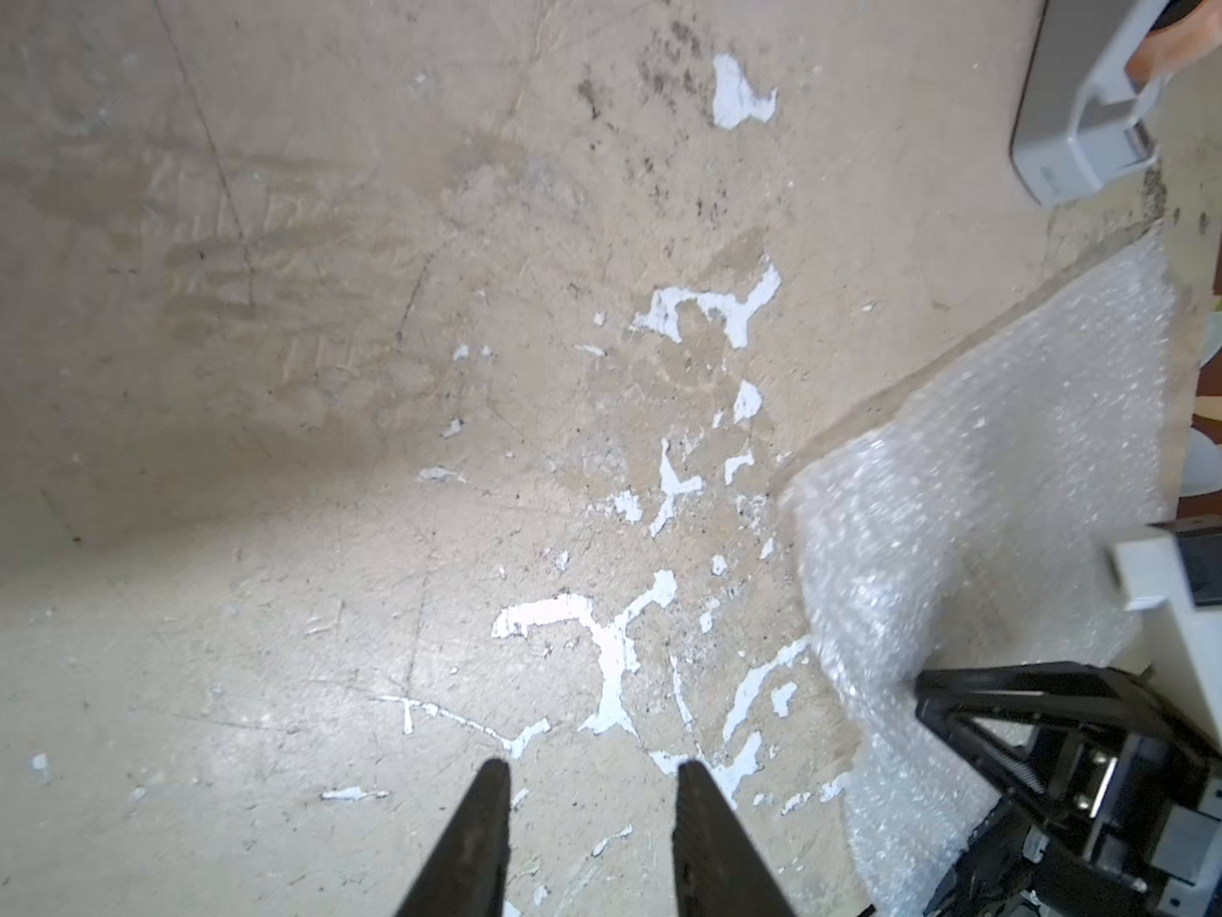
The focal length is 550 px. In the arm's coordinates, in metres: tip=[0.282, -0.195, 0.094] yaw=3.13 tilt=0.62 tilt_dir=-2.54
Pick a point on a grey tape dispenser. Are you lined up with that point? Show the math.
Grey tape dispenser: pixel (1084, 128)
Spot straight below the gripper: (457, 633)
Offset right in the picture ≈ 0.292 m
Offset up in the picture ≈ 0.183 m
Picture right, in the arm's axes = (cos(yaw), sin(yaw)) = (cos(3.13), sin(3.13)) = (-1.000, 0.012)
Picture up, in the arm's axes = (-sin(yaw), cos(yaw)) = (-0.012, -1.000)
Move = offset right × picture right + offset up × picture up = 0.292 × (-1.000, 0.012) + 0.183 × (-0.012, -1.000) = (-0.294, -0.179) m
Goal = tip + move = (0.282, -0.195) + (-0.294, -0.179) = (-0.012, -0.374) m
Distance to move = √((-0.294)² + (-0.179)²) = 0.344 m
Lined up (within 0.02 m)? 0.344 ≥ 0.02, so no
